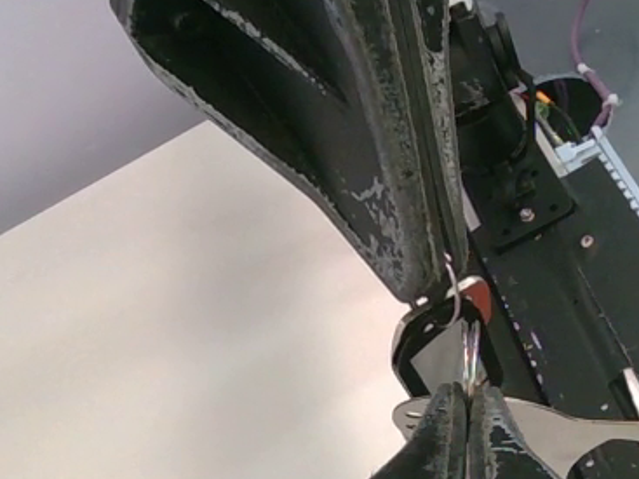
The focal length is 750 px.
The depth of the spot at pixel (x=610, y=370) is 46.4 centimeters.
From the viewpoint of this photo, the spot at pixel (x=606, y=171) is 55.3 centimeters away.
Of the spot at pixel (x=218, y=333) and the spot at pixel (x=356, y=171), the camera is farther from the spot at pixel (x=218, y=333).
Straight-line distance, the spot at pixel (x=627, y=457) to the spot at pixel (x=356, y=171): 37.0 centimeters.
In this image, the depth of the spot at pixel (x=157, y=227) is roughly 79.1 centimeters.
Between the spot at pixel (x=627, y=457) and the spot at pixel (x=237, y=302), the greater distance from the camera belongs to the spot at pixel (x=237, y=302).
distance from the spot at pixel (x=606, y=171) to the spot at pixel (x=237, y=302) is roughly 33.3 centimeters
From the spot at pixel (x=218, y=333) to the spot at pixel (x=157, y=227) it is 16.8 centimeters.
